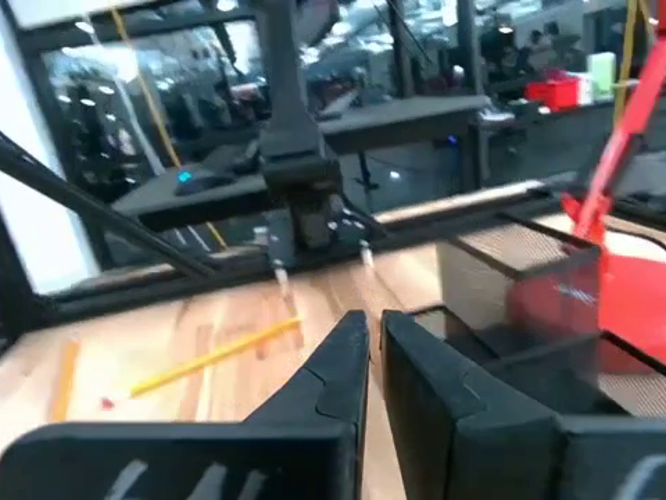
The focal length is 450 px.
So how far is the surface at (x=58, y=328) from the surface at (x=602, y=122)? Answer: 402.0 cm
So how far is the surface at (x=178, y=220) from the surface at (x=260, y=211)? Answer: 15.3 cm
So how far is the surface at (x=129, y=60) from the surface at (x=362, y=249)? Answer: 279.4 cm
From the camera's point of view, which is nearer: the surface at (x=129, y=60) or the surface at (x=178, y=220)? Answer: The surface at (x=178, y=220)
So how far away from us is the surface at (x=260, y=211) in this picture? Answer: 84.8 cm
